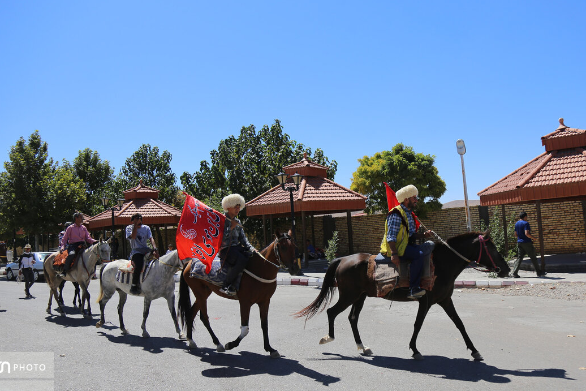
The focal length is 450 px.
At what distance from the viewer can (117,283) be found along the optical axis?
857 centimetres

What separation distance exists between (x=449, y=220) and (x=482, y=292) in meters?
11.0

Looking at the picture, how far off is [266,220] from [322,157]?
1059cm

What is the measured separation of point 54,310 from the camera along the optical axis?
11665 millimetres

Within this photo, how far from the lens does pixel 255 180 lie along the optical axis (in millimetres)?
32416

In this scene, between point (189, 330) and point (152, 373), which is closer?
point (152, 373)

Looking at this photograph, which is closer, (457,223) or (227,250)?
(227,250)

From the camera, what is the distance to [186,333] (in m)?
7.15

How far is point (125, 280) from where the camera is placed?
27.4 feet

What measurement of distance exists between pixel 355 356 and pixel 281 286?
1013 cm

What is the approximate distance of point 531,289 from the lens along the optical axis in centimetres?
1203

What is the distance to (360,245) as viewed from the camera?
85.9 feet

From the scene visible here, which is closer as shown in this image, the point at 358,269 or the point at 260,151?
the point at 358,269

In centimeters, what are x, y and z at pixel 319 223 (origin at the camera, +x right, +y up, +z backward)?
(168, -173, -2816)

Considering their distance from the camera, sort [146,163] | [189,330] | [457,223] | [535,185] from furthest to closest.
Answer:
[146,163]
[457,223]
[535,185]
[189,330]

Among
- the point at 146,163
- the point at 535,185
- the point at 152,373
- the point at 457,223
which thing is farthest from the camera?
the point at 146,163

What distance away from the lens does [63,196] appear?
1321 inches

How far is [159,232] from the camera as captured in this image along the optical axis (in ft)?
107

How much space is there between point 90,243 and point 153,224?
1651 cm

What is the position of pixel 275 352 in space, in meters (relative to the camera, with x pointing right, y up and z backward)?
(-0.24, -2.19, -6.33)

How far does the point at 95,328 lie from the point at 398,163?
81.5 ft

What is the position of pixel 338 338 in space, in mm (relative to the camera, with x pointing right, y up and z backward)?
(748, -2339, -7411)

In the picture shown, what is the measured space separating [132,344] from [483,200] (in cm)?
1461
